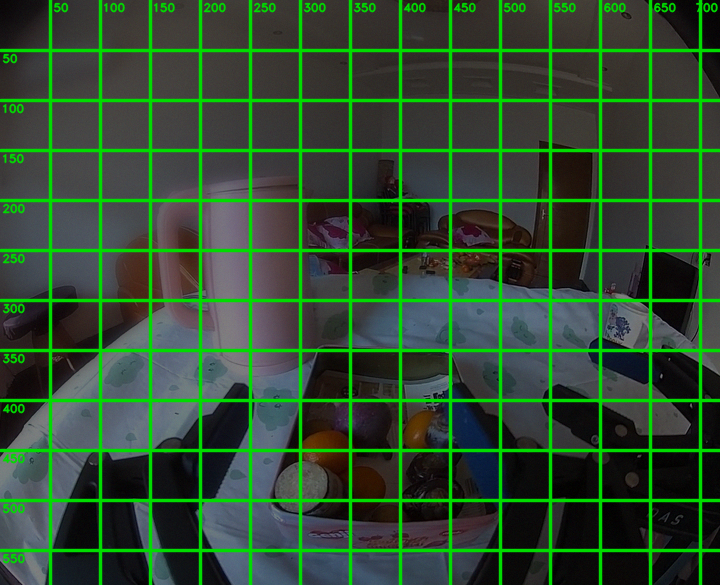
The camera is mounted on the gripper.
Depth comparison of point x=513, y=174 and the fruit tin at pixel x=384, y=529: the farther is point x=513, y=174.
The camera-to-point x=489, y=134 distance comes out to 3581 mm.
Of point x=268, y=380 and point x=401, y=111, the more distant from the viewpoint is point x=401, y=111.
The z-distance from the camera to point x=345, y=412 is 214 mm.
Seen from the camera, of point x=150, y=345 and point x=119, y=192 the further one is point x=119, y=192.
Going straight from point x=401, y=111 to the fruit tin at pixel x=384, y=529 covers 5177 mm.
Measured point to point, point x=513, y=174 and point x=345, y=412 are 4515 mm apart.
